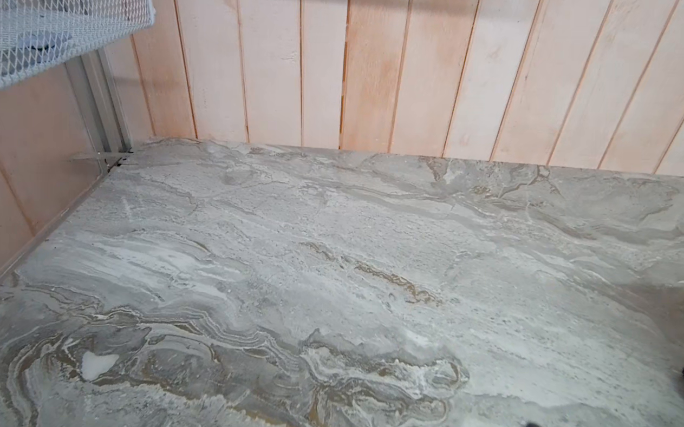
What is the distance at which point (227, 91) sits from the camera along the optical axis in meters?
0.45

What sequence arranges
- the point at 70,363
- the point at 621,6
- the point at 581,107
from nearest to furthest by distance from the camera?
the point at 70,363 → the point at 621,6 → the point at 581,107

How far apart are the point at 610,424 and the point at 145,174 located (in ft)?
1.44

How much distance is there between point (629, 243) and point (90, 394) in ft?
1.47

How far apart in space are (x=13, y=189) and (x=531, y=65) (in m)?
0.56

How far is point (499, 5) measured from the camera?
410 millimetres

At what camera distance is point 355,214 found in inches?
14.05

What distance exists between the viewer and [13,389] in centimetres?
19.8

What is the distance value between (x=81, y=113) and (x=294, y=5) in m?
0.27

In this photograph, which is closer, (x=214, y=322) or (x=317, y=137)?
(x=214, y=322)

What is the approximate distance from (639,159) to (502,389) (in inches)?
17.21

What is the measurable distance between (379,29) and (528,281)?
29.3 cm

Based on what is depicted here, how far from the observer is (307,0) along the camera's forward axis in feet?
1.33

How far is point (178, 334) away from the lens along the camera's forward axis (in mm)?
234

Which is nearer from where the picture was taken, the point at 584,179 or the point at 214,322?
the point at 214,322

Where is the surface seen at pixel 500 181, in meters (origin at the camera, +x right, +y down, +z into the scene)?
(0.181, -0.032, 0.426)

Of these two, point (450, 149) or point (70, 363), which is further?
point (450, 149)

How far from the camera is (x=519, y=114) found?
0.47 meters

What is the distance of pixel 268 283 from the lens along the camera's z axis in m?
0.28

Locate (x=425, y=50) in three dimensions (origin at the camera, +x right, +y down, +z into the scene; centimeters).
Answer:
(9.4, -17.2, 43.1)

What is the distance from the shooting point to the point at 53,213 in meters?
0.39

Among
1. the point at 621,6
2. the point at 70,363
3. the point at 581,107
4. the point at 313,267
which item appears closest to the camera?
the point at 70,363

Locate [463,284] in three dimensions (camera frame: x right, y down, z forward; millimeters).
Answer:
(96, 54, 289)
